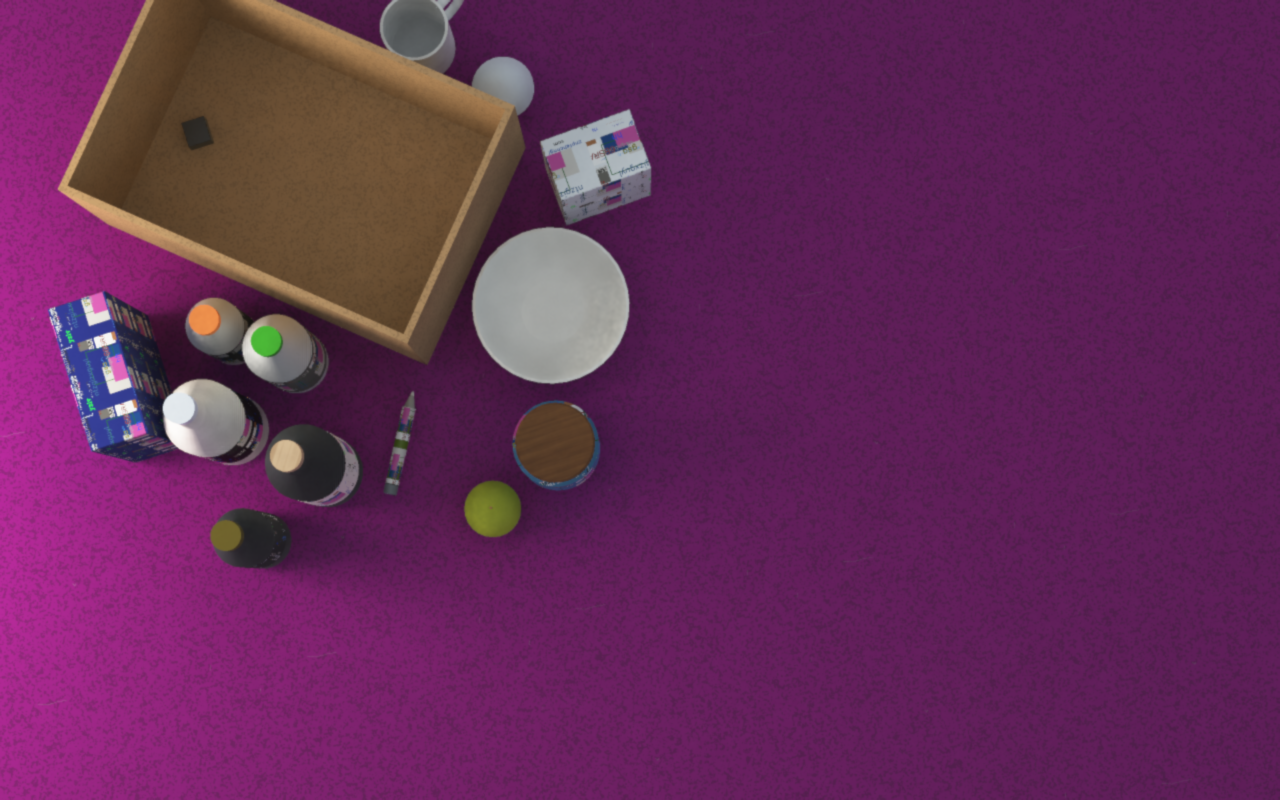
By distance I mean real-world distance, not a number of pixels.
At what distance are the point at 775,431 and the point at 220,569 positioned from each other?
0.61 m

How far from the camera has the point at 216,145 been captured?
8.321 ft

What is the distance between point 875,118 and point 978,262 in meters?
0.19

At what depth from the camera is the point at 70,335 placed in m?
2.31

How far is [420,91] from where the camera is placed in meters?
2.43

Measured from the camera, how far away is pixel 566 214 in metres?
2.46

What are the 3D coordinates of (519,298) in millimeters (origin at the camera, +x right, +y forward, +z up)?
(-130, 2521, 110)

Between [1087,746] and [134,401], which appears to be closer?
[134,401]

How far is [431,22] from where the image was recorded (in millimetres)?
2547

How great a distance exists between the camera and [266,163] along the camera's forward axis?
8.316ft

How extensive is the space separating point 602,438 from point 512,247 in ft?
0.74

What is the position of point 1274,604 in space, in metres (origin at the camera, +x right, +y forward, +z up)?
(0.679, 2.500, -0.219)

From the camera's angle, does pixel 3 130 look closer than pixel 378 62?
No

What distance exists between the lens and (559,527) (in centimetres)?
250.6

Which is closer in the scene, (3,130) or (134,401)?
(134,401)

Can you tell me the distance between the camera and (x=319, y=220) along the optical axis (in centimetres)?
253.0

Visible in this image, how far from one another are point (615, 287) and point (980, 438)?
42.5 cm
